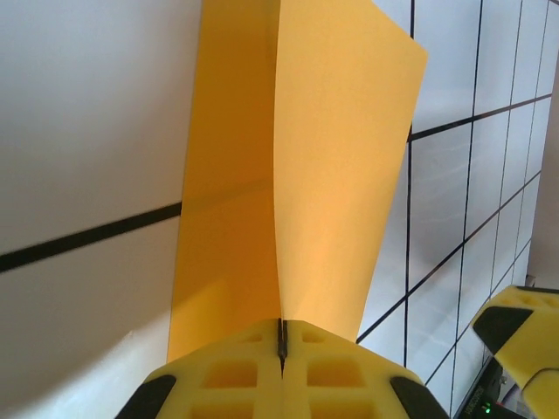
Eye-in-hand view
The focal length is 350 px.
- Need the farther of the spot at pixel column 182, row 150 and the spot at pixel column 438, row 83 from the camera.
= spot at pixel column 438, row 83
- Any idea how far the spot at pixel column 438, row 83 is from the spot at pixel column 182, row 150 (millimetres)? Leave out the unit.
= 174
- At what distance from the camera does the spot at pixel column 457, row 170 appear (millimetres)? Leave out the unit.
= 250
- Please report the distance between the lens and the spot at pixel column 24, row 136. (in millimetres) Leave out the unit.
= 72
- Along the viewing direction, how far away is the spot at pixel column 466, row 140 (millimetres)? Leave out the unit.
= 252
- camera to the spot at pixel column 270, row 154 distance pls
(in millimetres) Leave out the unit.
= 120
